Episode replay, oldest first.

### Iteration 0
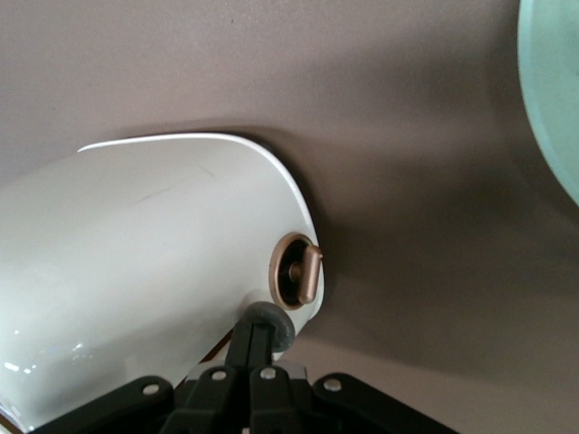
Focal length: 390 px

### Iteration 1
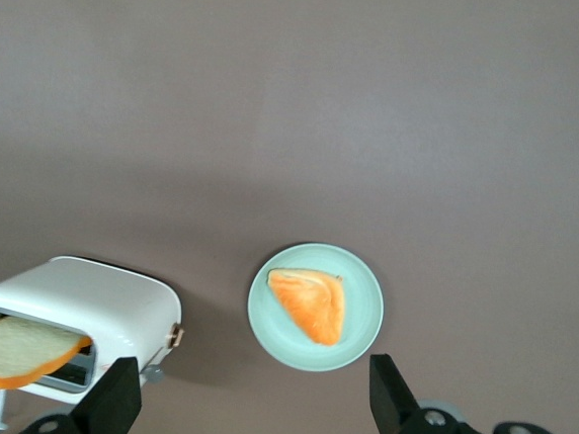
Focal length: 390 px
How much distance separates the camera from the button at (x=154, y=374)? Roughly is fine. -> 48 centimetres
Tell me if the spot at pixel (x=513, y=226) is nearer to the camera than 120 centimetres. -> Yes
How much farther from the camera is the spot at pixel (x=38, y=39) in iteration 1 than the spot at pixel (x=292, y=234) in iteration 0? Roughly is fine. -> 37 centimetres
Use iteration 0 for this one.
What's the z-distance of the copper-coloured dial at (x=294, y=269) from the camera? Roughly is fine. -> 20 centimetres
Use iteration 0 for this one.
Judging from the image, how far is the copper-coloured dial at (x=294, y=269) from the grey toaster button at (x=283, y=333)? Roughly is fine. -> 4 centimetres
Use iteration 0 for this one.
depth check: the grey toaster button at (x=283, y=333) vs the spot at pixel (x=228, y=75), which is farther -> The spot at pixel (x=228, y=75)
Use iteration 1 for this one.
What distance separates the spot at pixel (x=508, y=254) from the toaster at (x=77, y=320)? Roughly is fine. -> 59 centimetres
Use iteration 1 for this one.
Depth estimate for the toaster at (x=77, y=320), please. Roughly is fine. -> 46 centimetres
